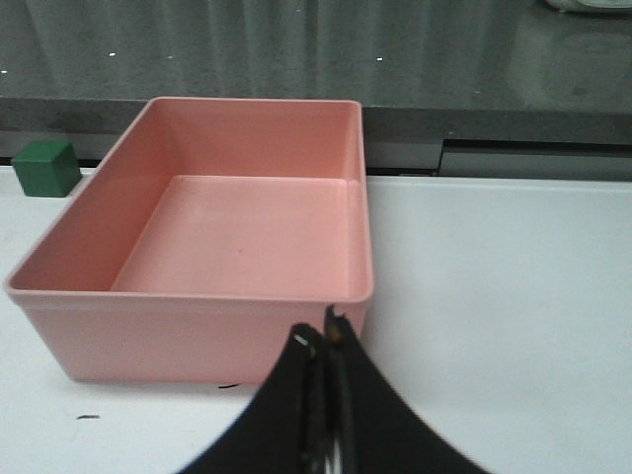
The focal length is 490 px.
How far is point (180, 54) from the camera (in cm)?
70.7
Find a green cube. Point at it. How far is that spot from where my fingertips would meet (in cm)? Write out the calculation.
Where the fingertips would meet: at (325, 358), depth ≈ 11.7 cm
Green cube: at (46, 168), depth ≈ 55.7 cm
Ahead = object depth - fingertip depth = 55.7 - 11.7 = 44.0 cm
Right of the fingertips ≈ -30.5 cm
Down from the fingertips ≈ -9.7 cm
Distance = √(ahead² + right² + down²) = √(44.0² + (-30.5)² + (-9.7)²) = 54.4 cm
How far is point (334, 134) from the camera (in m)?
0.575
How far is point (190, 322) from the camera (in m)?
0.324
